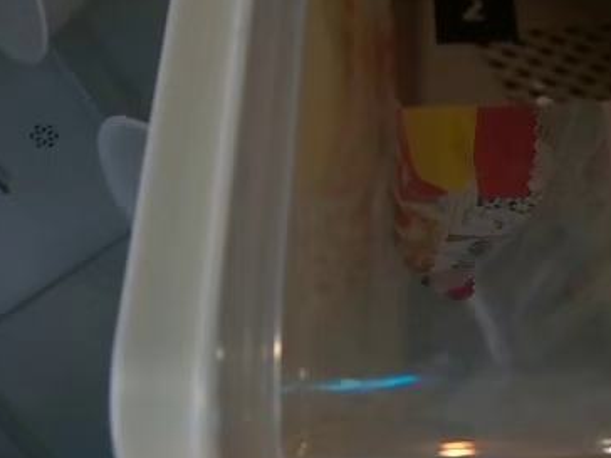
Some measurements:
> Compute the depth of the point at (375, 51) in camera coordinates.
73mm
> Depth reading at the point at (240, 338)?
55mm
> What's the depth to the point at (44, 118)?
449mm
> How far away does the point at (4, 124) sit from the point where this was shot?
441mm
